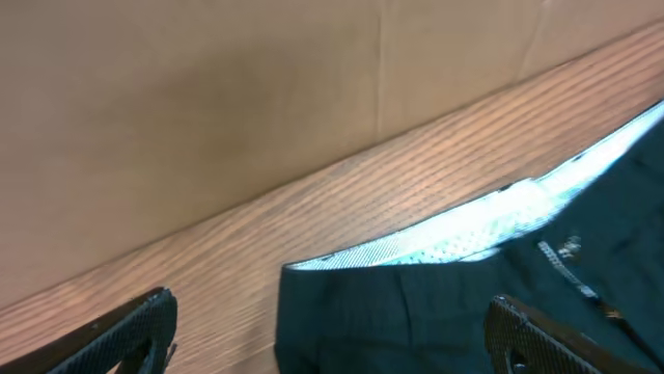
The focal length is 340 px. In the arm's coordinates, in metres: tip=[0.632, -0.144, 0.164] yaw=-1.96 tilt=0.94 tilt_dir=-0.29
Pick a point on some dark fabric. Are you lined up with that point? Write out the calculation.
Dark fabric: at (384, 318)
Spot straight below the gripper: (360, 340)
Offset right in the image ~ 0.019 m
Offset up in the image ~ 0.014 m
Image right, in the arm's axes = (cos(yaw), sin(yaw)) = (cos(-1.96), sin(-1.96)) = (-0.379, -0.925)
Image up, in the arm's axes = (-sin(yaw), cos(yaw)) = (0.925, -0.379)
Move = offset right * image right + offset up * image up = 0.019 * (-0.379, -0.925) + 0.014 * (0.925, -0.379) = (0.006, -0.023) m
Goal = tip + move = (0.632, -0.144) + (0.006, -0.023) = (0.638, -0.167) m
Distance to move = sqrt(0.006**2 + (-0.023)**2) = 0.024 m
Lined up (within 0.02 m)? 0.024 >= 0.02, so no
